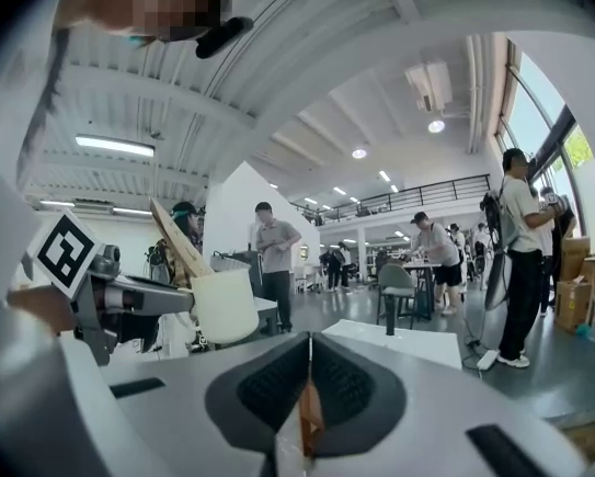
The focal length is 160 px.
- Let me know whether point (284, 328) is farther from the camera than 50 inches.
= Yep
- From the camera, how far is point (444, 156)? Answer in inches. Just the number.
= 181.9
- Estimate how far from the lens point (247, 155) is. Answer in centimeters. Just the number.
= 224.5
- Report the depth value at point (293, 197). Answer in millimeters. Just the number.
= 9338
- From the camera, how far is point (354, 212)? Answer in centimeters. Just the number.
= 751.8
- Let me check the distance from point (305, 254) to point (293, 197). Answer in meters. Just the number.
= 4.973
